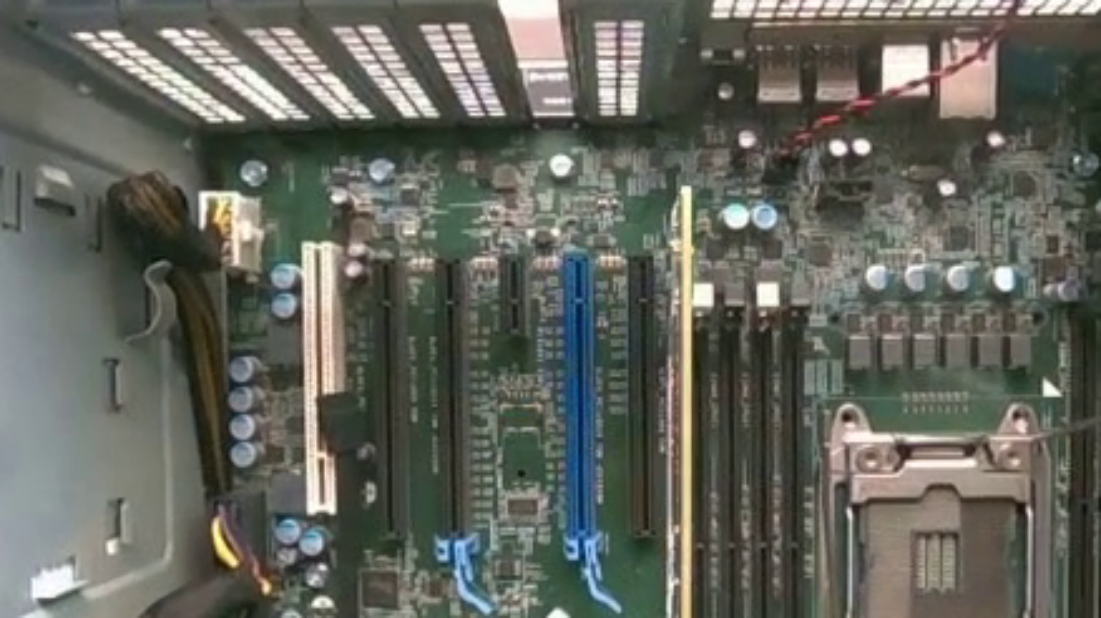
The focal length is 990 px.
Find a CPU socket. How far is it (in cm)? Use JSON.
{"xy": [933, 521], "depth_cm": 32.1}
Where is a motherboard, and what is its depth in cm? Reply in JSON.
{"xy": [833, 423], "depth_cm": 32.2}
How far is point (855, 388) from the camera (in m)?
0.322
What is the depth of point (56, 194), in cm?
23.8
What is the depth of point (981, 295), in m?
0.321
